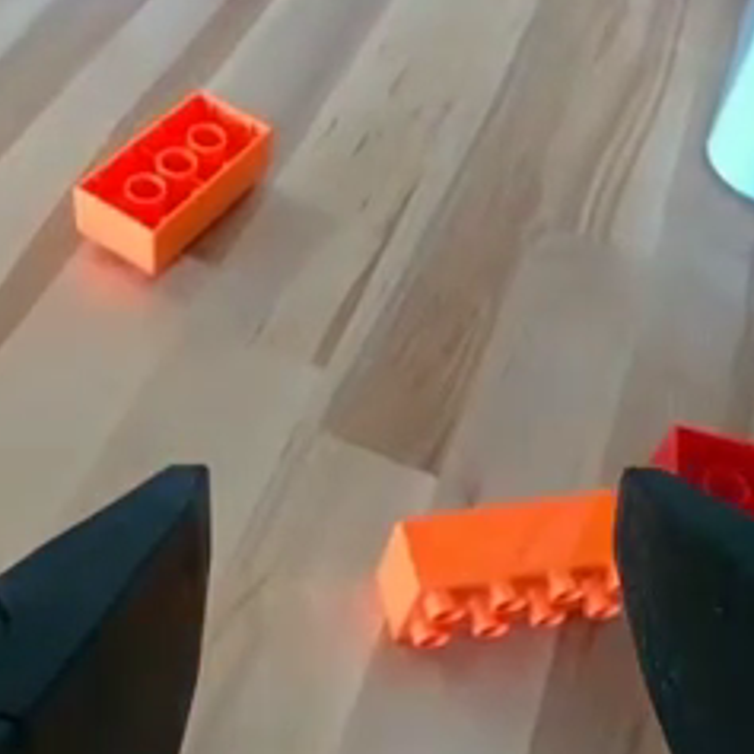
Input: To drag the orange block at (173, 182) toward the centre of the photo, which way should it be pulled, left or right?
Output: right
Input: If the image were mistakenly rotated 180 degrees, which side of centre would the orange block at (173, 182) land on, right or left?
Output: right
